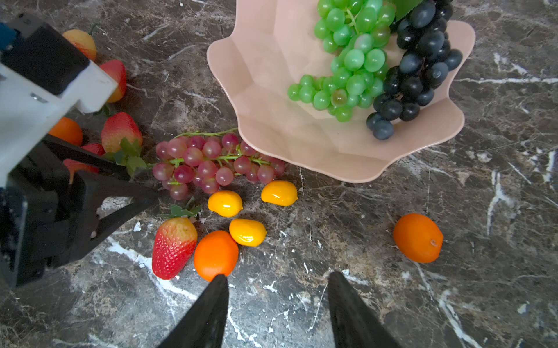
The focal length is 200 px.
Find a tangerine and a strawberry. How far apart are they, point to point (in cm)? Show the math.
Tangerine: at (417, 233), depth ≈ 18.6 cm
Strawberry: at (177, 233), depth ≈ 19.2 cm
Offset across the image ≈ 23.1 cm
Depth offset = 19.2 - 18.6 = 0.6 cm
Total distance = √(offset across the image² + depth offset²) = √(23.1² + 0.6²) = 23.1 cm
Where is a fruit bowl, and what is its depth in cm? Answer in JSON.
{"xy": [272, 50], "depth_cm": 24.3}
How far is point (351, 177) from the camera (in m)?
0.16
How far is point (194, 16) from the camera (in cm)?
28.9
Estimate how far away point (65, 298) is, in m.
0.21
